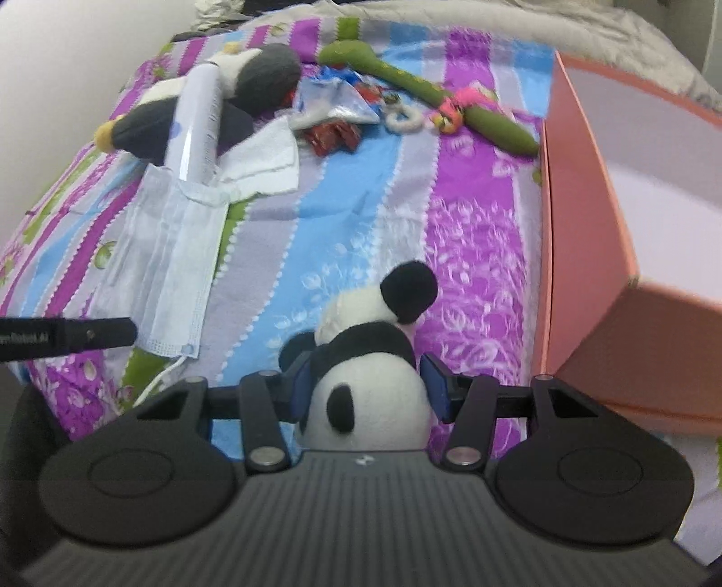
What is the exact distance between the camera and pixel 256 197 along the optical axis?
1.046ft

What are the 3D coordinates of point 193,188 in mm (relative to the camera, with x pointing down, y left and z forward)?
(-92, 171, 293)

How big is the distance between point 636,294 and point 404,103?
37.8cm

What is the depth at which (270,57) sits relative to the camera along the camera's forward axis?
379mm

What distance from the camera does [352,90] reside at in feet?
1.073

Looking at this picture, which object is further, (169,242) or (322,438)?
(169,242)

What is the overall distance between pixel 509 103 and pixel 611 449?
45.6cm

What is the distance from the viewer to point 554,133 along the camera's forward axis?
9.41 inches

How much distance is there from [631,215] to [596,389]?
0.729 ft

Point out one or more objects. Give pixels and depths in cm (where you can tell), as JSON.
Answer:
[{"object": "open salmon box", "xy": [600, 226], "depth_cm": 11.1}, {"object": "white spray bottle", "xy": [199, 122], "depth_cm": 31.2}, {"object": "small panda plush", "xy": [370, 361], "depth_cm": 12.8}, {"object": "white ring", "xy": [404, 120]}, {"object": "white cloth", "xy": [266, 158], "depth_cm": 35.1}, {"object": "long green plush", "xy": [429, 95], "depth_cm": 38.0}]

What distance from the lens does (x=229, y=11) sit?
1.235 metres

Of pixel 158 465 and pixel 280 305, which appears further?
pixel 280 305

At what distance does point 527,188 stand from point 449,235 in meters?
0.101

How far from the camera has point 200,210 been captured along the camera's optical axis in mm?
288

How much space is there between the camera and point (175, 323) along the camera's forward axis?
22.9 cm

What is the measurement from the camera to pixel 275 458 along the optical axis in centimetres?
6.1

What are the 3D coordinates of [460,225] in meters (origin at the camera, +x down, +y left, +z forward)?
(-0.045, -0.076, 0.262)
